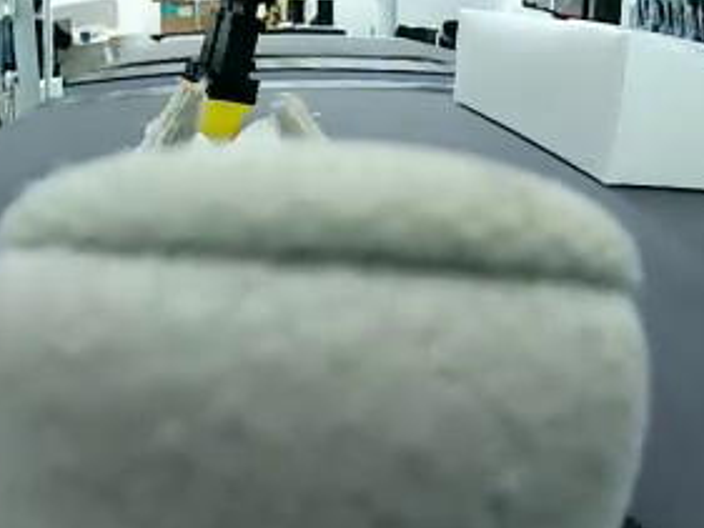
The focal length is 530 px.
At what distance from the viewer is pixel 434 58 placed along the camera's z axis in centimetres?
150.8

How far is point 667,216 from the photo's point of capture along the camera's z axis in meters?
0.39

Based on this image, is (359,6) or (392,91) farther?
(359,6)

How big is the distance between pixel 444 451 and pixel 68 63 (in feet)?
14.65

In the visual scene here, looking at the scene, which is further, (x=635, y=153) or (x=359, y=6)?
(x=359, y=6)

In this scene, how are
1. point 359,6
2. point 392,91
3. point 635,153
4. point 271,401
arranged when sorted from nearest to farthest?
point 271,401, point 635,153, point 392,91, point 359,6

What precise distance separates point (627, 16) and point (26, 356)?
14.340 ft

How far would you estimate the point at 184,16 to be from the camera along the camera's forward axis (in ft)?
12.36

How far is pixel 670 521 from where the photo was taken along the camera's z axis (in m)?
0.13

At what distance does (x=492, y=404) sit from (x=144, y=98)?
81.3 centimetres

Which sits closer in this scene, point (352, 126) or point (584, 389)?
point (584, 389)

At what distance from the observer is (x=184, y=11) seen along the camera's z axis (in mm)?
3744

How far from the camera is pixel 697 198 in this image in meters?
0.44

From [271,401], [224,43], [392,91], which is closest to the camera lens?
[271,401]

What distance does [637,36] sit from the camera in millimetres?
379

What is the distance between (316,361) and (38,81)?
7.119 ft

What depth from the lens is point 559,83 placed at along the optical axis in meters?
0.49

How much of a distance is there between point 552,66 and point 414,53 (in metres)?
1.22

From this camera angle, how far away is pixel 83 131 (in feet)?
1.83

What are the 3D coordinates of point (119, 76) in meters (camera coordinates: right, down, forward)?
(-0.534, -0.452, 1.097)

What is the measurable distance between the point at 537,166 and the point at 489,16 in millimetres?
261

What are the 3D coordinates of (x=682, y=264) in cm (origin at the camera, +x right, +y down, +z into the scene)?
(22.7, -0.3, 30.8)

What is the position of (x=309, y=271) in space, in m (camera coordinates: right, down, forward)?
(-0.004, 0.001, 0.046)
